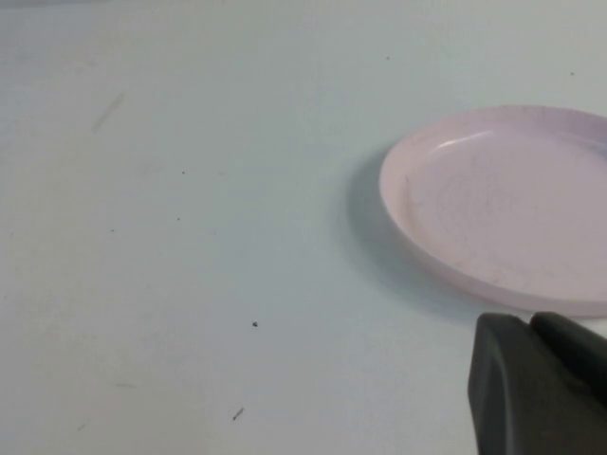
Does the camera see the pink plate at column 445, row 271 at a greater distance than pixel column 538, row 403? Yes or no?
Yes
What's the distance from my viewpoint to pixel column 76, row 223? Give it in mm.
It's 373 millimeters away.
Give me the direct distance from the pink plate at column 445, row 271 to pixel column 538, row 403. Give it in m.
Somewhere around 0.223 meters.
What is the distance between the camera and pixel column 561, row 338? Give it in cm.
About 9.9 centimeters from the camera.
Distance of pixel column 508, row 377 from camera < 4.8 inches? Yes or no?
Yes
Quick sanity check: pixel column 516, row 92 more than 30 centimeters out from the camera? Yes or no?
Yes
